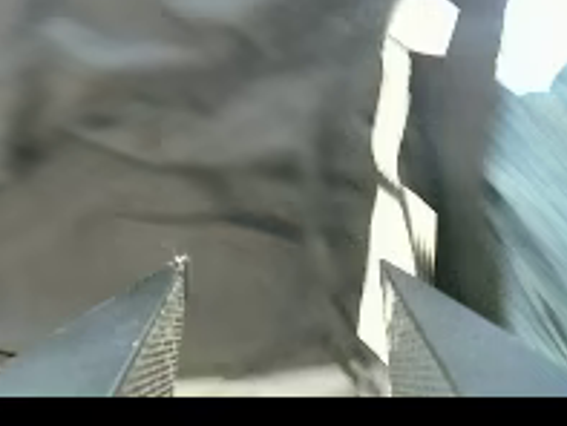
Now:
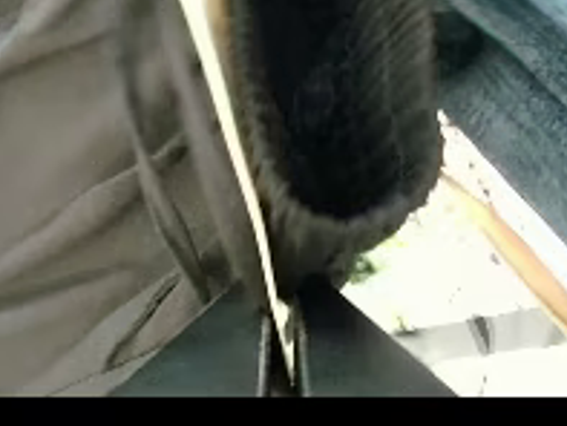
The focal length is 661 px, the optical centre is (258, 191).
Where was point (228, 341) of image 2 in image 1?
on the gripper
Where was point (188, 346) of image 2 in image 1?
on the gripper
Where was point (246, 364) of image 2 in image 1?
on the gripper
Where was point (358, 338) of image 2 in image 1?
on the gripper
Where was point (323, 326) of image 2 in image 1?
on the gripper
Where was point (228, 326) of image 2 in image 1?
on the gripper
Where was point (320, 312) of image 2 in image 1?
on the gripper
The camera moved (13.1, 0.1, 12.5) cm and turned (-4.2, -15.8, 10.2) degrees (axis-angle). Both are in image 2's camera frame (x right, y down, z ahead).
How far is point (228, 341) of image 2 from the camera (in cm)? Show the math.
In image 1: it moves with the camera, so can't triangulate
Depth by eye ≈ 11.9 cm
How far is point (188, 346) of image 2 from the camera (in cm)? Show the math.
In image 1: it moves with the camera, so can't triangulate
Depth by eye ≈ 11.7 cm
